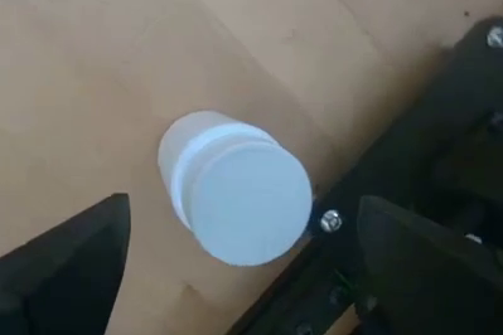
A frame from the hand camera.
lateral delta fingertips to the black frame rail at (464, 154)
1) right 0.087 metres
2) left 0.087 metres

1

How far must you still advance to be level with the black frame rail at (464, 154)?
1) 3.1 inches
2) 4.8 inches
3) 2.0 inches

3

